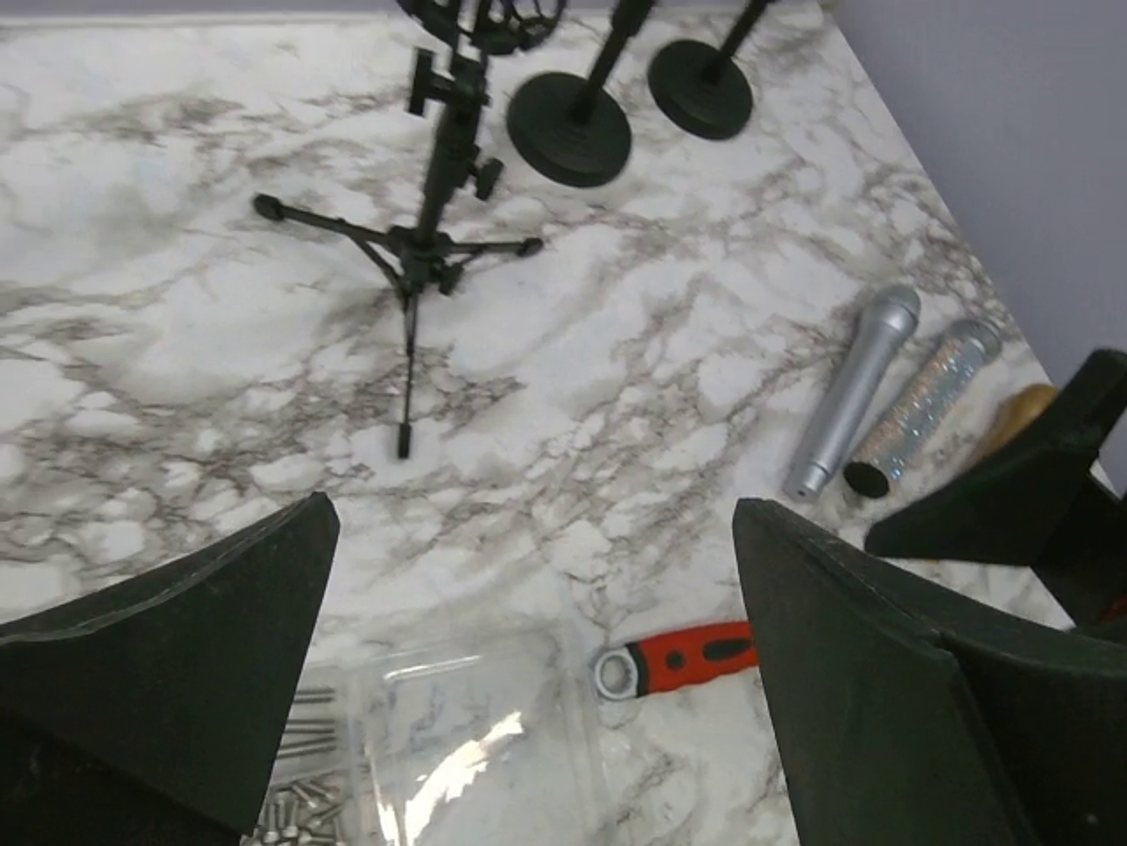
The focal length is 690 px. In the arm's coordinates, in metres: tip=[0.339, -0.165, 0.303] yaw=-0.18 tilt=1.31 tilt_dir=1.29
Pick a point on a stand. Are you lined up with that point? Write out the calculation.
Stand: pixel (425, 251)
Going straight down, the gripper lands at: (381, 651)
Offset right in the image: about -0.008 m (measured parallel to the ground, though from here the point appears right of the landing spot)
Offset up in the image: about 0.220 m
Image right, in the arm's axes = (cos(yaw), sin(yaw)) = (cos(-0.18), sin(-0.18)) = (0.984, -0.179)
Image up, in the arm's axes = (-sin(yaw), cos(yaw)) = (0.179, 0.984)
Move = offset right * image right + offset up * image up = -0.008 * (0.984, -0.179) + 0.220 * (0.179, 0.984) = (0.032, 0.218) m
Target = tip + move = (0.339, -0.165) + (0.032, 0.218) = (0.371, 0.053) m
Distance to move = sqrt(0.032^2 + 0.218^2) = 0.220 m
Lined up (within 0.02 m)? 0.220 >= 0.02, so no
